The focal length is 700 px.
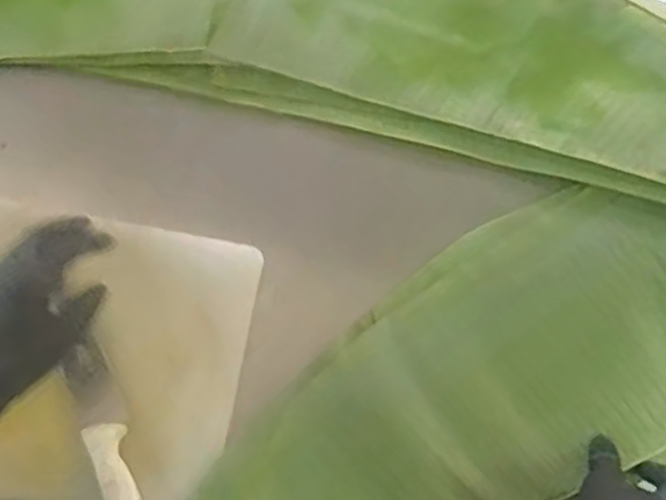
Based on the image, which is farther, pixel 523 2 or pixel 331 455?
pixel 523 2

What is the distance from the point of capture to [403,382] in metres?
0.621

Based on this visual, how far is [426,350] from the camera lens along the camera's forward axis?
0.627 meters

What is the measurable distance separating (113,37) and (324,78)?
20.7cm

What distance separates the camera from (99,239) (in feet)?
1.840

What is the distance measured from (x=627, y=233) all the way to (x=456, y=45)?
9.27 inches

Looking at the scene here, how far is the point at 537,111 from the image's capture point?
0.655 metres

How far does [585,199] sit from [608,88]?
0.112 meters

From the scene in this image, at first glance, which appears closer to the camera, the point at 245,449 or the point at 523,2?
the point at 245,449

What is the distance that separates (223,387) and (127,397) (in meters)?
0.084

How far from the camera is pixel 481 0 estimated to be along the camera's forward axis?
67.6 cm

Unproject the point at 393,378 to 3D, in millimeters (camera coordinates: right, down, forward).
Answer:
(52, 110, 622)

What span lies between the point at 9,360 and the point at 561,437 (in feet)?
1.461

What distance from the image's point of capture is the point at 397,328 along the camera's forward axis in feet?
2.071

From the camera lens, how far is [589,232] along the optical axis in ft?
2.104

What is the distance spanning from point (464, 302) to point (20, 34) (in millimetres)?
492

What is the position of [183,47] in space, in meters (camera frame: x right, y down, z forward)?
(-0.144, -0.194, 0.656)

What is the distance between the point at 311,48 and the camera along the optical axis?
663 millimetres

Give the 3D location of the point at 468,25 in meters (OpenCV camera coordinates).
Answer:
(0.133, -0.219, 0.670)

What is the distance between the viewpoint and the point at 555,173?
25.62 inches
